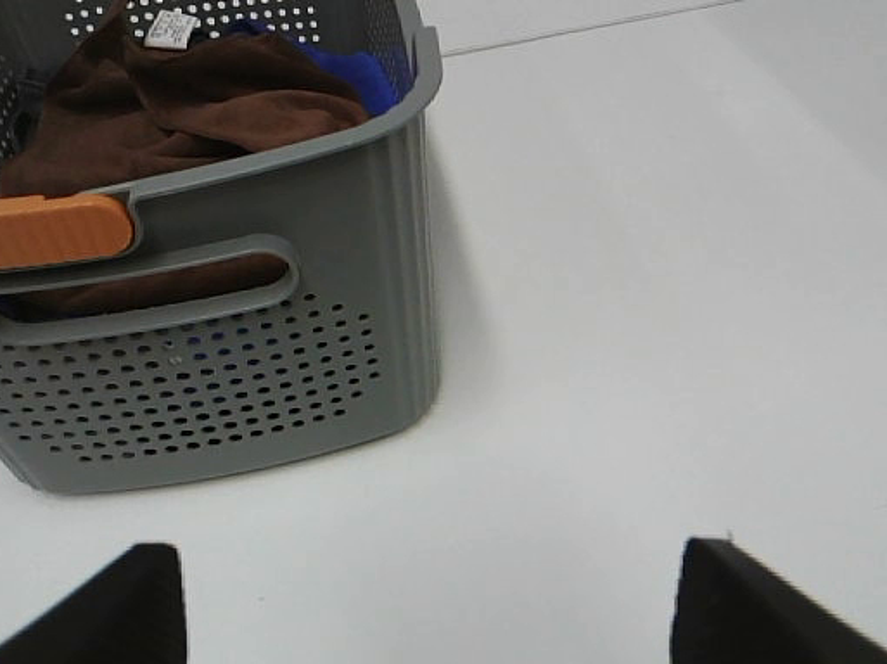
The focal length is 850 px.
Q: gripper pushed 500 mm where it points... still short of the grey perforated basket near (x=225, y=370)? True or false?
A: False.
Q: Report the distance the dark-brown towel near (x=173, y=108) lies ahead of the fingertips along the gripper's heading.
A: 421 mm.
Q: Should you shift left or right to be lined up with the orange handle near (x=7, y=234)?
A: Left.
Q: How do I reposition the tool tip sideways and up or down so it's aimed at the dark-brown towel near (x=173, y=108)?
A: Left by 141 mm, then up by 42 mm.
